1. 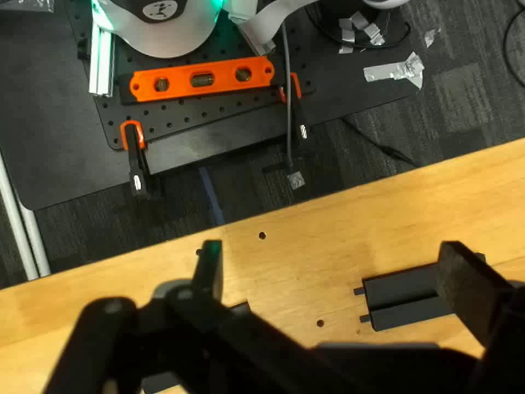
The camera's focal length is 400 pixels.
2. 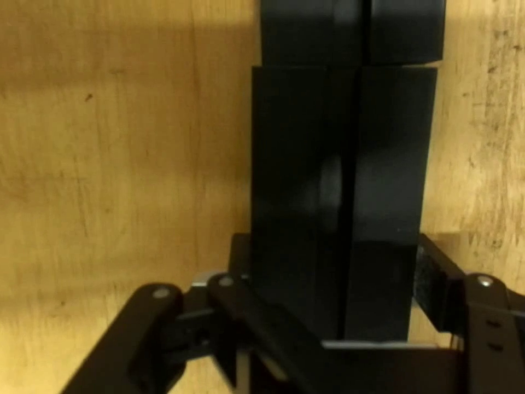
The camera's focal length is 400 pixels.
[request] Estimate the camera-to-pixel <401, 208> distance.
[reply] Roughly 5.8 inches.
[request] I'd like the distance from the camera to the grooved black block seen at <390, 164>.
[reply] Roughly 5.7 inches.
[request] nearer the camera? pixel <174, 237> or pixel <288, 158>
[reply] Pixel <288, 158>.
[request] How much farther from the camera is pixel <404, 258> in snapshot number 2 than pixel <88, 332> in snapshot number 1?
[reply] 2.3 inches.
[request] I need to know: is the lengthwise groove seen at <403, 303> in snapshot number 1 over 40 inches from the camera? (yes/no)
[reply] No.
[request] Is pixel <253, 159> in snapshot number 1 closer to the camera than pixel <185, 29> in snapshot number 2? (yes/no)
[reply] No.
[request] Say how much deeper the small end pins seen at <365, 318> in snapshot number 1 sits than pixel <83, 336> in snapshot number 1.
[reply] Roughly 16.0 inches.
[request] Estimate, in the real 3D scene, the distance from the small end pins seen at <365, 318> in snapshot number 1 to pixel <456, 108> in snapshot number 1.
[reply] Roughly 43.3 inches.
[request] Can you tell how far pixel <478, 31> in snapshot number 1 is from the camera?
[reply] Roughly 53.5 inches.
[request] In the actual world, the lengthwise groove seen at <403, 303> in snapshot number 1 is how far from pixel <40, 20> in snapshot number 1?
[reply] Roughly 24.2 inches.
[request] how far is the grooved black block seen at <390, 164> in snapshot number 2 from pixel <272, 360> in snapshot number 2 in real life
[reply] Roughly 3.4 inches.
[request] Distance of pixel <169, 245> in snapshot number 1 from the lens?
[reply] Roughly 19.4 inches.
